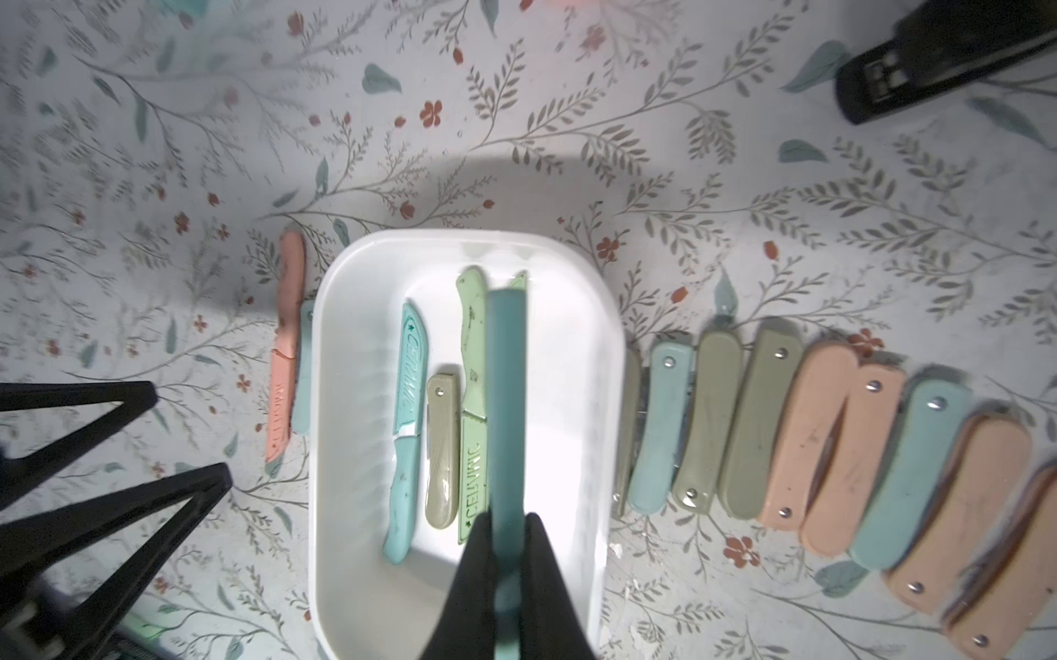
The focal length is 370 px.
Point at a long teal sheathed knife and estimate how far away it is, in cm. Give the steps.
Position in the image: (413, 331)
Edges: (397, 563), (417, 313)
Size in the image = √((417 - 397)² + (563 - 313)²) = 251 px
Physical size ≈ 16.6 cm
Distance = focal length · physical size / size in the image = 370 · 16.6 / 251 = 24.5 cm
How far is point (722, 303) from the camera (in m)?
0.209
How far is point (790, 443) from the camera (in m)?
0.195
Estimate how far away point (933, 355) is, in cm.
18.5
